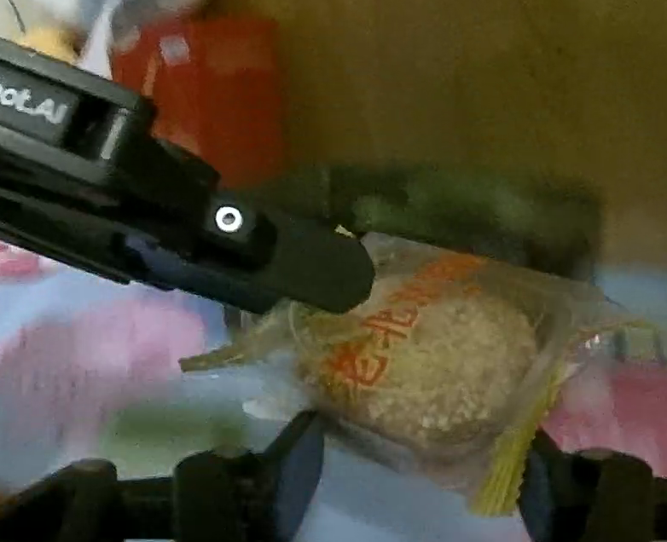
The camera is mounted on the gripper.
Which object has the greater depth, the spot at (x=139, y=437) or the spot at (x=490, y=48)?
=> the spot at (x=490, y=48)
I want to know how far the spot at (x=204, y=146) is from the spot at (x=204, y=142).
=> ~0.1 in
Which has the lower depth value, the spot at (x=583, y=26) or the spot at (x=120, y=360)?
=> the spot at (x=120, y=360)
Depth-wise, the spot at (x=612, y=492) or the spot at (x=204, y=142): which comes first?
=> the spot at (x=612, y=492)
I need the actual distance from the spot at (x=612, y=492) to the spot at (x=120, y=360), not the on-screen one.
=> ~11.4 in
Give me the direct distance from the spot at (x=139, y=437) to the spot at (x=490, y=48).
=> ~15.3 in
